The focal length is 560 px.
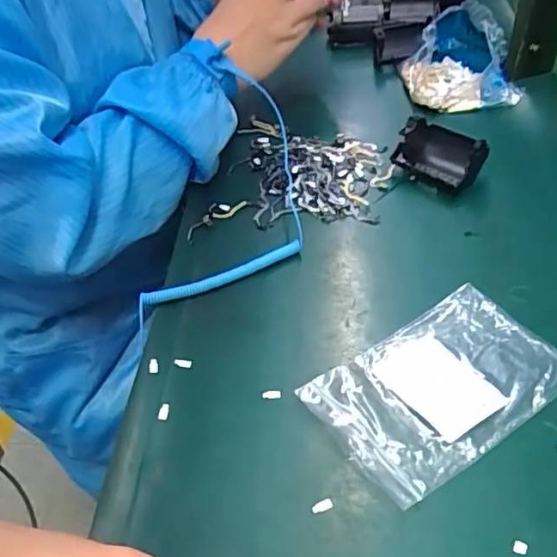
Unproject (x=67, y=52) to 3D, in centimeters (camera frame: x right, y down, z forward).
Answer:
(-15.6, -16.5, 43.8)

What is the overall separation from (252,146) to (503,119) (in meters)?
0.258

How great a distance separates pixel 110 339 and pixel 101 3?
29.9 cm

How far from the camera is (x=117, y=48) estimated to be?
1.606ft

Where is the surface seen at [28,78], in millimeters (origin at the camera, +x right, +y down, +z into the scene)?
(-164, -129, 388)

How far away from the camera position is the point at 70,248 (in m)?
0.427

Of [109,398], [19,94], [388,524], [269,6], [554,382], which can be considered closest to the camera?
[388,524]

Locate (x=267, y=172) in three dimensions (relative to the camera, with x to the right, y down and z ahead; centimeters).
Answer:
(-0.9, -9.5, 53.1)

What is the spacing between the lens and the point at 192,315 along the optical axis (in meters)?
0.409

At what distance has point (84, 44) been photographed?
0.456 meters

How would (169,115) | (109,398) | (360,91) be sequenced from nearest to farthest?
(169,115)
(109,398)
(360,91)

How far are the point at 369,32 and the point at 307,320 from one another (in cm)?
47.2

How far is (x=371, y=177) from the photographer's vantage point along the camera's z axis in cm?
51.7

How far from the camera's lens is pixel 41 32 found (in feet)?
1.341

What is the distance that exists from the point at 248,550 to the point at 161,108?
33.6cm

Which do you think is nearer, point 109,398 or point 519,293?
point 519,293

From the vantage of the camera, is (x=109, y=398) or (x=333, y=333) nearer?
(x=333, y=333)

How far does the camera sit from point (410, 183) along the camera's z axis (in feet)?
1.660

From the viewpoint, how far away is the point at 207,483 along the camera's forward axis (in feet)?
1.010

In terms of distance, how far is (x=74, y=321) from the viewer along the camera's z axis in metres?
0.544

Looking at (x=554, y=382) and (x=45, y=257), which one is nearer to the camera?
(x=554, y=382)

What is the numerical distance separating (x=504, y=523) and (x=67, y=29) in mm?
447

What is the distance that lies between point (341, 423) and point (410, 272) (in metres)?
0.147
